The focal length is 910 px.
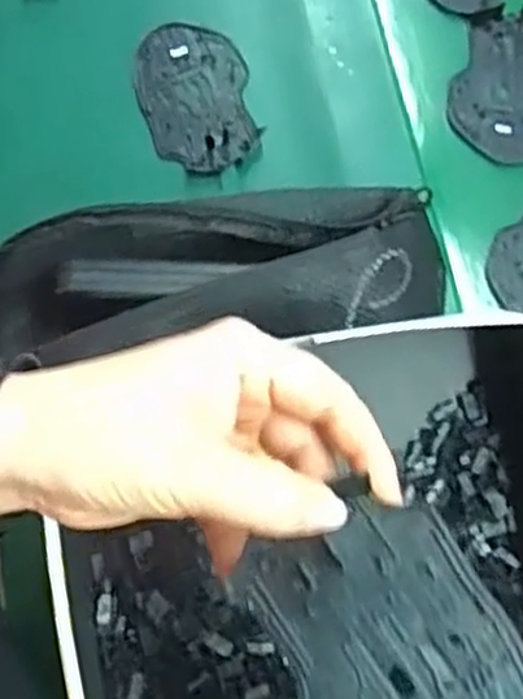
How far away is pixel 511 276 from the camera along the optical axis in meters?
0.59

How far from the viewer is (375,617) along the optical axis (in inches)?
11.97

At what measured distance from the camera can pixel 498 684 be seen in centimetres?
29.7

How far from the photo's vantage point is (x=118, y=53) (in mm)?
611

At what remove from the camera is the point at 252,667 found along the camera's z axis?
50.8 centimetres

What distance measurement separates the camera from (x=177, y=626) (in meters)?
0.50

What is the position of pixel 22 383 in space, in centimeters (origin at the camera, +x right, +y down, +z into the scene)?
(-7.9, 1.0, 30.8)

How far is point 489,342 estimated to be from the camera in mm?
600

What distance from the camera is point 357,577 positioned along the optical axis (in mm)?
308

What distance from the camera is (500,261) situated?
588 millimetres
